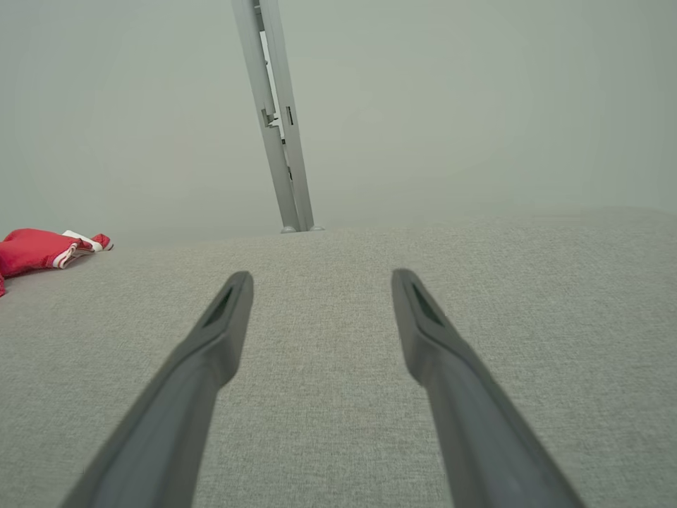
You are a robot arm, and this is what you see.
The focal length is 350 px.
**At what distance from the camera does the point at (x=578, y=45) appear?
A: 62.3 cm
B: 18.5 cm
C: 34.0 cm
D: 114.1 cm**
A: 62.3 cm

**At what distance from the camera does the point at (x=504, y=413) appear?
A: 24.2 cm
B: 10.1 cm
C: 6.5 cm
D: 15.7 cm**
C: 6.5 cm

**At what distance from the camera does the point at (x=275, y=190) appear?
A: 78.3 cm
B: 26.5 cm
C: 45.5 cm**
A: 78.3 cm

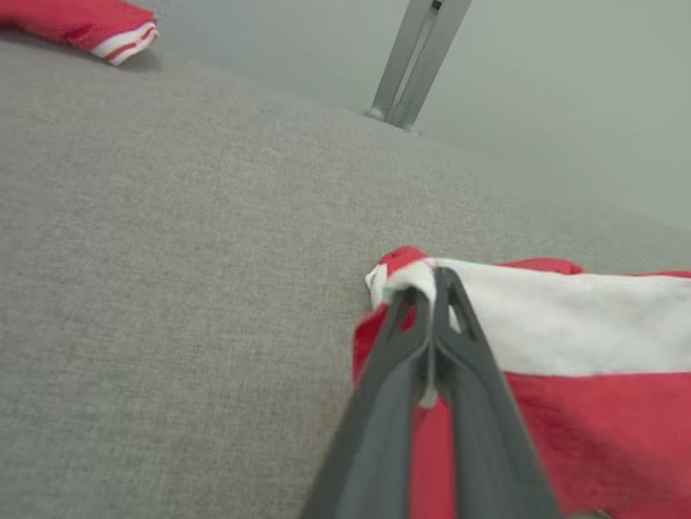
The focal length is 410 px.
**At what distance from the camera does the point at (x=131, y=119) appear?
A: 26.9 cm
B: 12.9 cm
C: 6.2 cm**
A: 26.9 cm

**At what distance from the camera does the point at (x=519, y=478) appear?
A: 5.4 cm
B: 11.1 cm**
A: 5.4 cm

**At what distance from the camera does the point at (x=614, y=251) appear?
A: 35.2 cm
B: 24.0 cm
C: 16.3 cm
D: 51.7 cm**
A: 35.2 cm

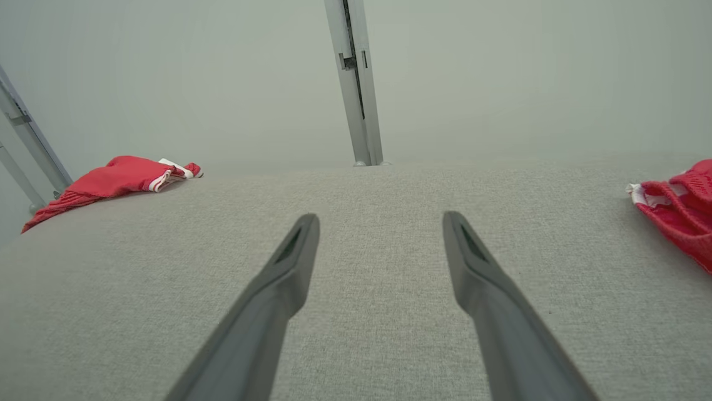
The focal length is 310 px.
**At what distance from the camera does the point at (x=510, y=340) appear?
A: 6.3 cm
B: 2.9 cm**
A: 6.3 cm

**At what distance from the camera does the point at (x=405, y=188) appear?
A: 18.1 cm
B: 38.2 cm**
B: 38.2 cm

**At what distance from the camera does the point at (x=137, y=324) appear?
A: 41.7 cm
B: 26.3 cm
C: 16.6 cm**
B: 26.3 cm

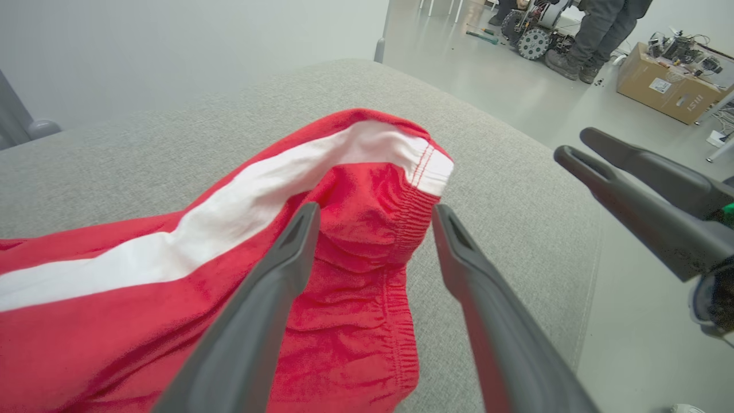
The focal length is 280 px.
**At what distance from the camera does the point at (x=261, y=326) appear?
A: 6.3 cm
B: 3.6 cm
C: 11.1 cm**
A: 6.3 cm

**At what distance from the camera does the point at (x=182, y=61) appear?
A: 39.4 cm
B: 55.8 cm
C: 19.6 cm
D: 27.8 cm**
B: 55.8 cm

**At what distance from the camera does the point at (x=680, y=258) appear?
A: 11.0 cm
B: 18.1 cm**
A: 11.0 cm

